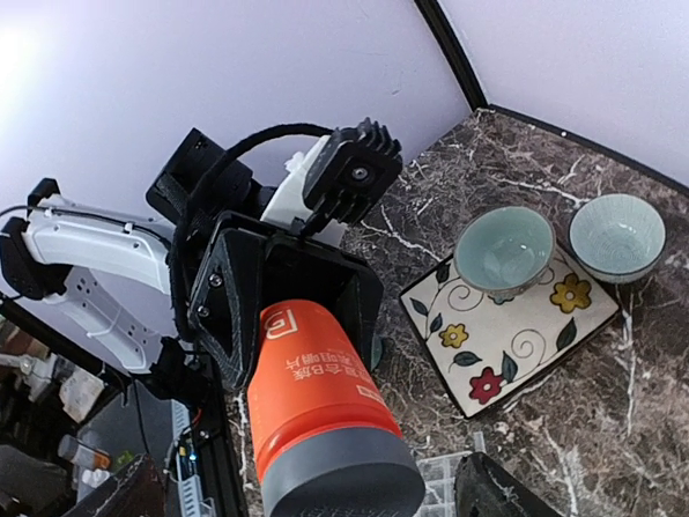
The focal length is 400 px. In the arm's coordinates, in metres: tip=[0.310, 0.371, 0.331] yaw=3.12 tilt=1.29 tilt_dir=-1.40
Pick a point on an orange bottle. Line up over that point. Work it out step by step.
Orange bottle: at (340, 479)
Going straight down, the gripper lands at: (321, 484)
Gap right in the image: about 0.004 m
Gap up in the image: about 0.002 m
Image right, in the arm's axes = (cos(yaw), sin(yaw)) = (cos(3.12), sin(3.12)) = (-1.000, 0.022)
Image up, in the arm's axes = (-sin(yaw), cos(yaw)) = (-0.022, -1.000)
Move = gap right * image right + gap up * image up = 0.004 * (-1.000, 0.022) + 0.002 * (-0.022, -1.000) = (-0.004, -0.002) m
Goal = tip + move = (0.310, 0.371) + (-0.004, -0.002) = (0.306, 0.369) m
Length of the move = sqrt((-0.004)^2 + (-0.002)^2) = 0.004 m
Lined up already (within 0.02 m)? 0.004 < 0.02, so yes
